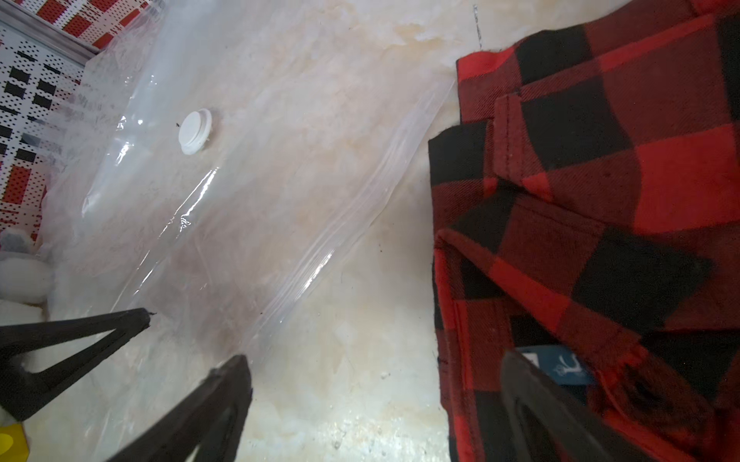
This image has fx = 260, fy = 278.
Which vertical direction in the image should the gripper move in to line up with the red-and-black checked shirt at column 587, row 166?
up

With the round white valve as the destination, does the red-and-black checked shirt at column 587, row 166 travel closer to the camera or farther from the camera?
farther

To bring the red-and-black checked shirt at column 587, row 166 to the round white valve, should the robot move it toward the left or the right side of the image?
left

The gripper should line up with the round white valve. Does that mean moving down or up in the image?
up

